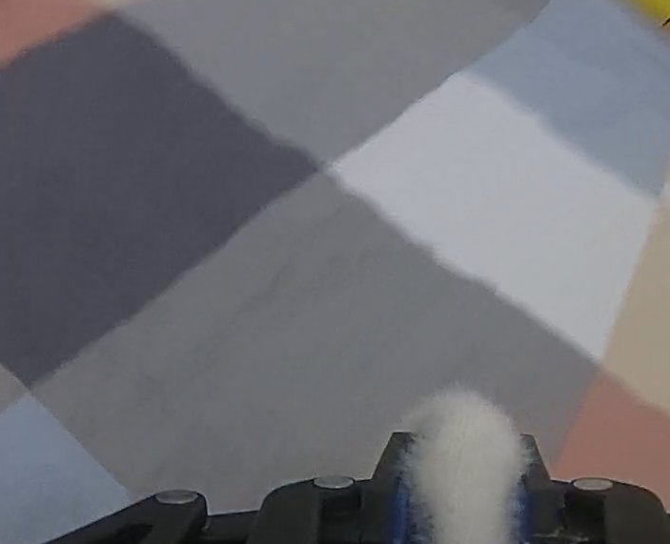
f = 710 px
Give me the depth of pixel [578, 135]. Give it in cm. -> Approx. 48.6 centimetres.
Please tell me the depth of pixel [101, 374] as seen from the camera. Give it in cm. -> Approx. 24.5 centimetres.
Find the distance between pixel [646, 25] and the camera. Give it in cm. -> Approx. 64.1 centimetres.
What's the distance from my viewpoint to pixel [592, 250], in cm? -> Approx. 39.7 centimetres.
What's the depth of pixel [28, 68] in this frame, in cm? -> Approx. 34.3 centimetres.
